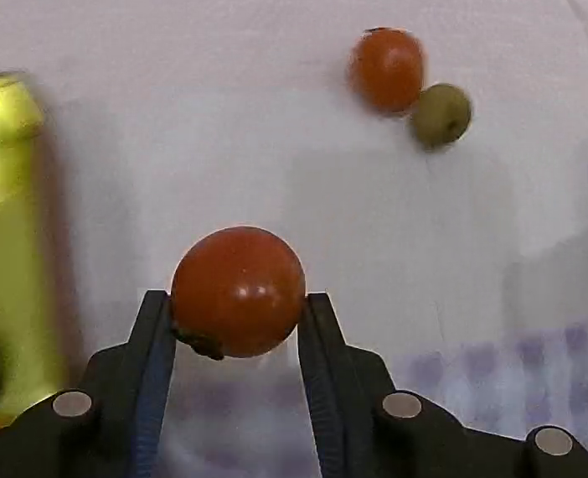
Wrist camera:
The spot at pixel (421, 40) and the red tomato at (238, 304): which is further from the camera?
the spot at pixel (421, 40)

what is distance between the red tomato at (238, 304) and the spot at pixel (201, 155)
about 9.9 centimetres

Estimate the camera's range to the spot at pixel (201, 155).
about 19.7 centimetres

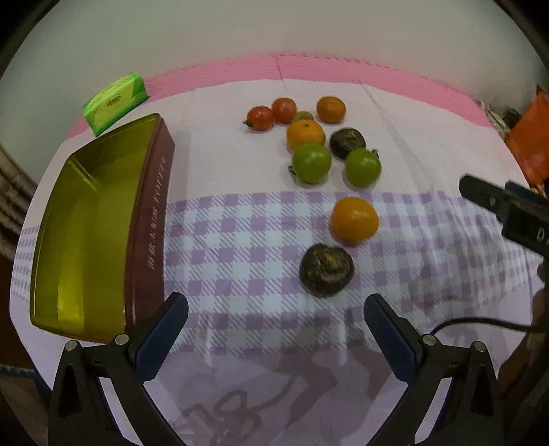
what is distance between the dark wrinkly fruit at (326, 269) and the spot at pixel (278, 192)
about 8.7 centimetres

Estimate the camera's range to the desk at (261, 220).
about 17.8 centimetres

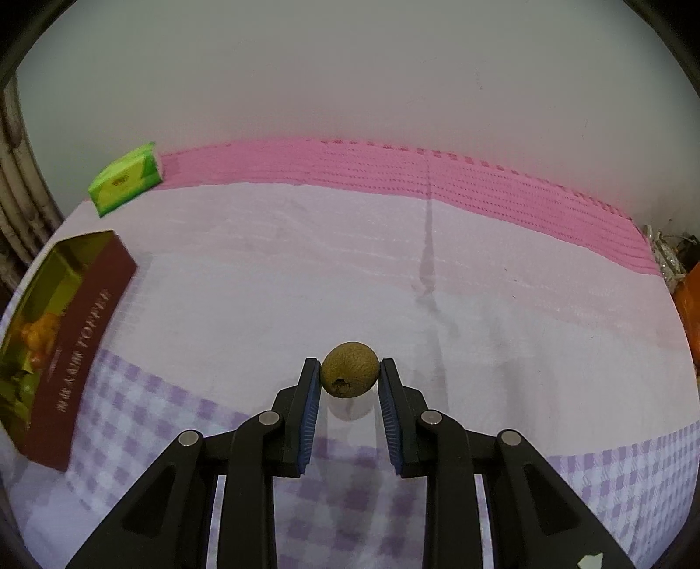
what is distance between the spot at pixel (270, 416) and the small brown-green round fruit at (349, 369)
about 4.0 centimetres

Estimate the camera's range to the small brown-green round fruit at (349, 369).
about 10.8 centimetres

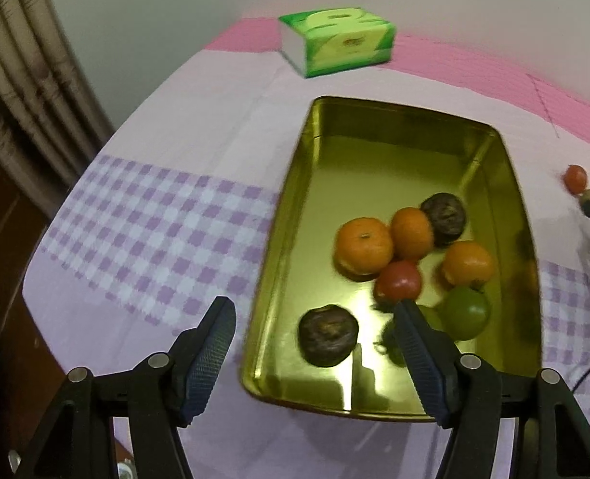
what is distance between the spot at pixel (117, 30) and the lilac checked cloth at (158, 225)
about 69.9 centimetres

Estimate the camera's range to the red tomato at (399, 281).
about 17.6 centimetres

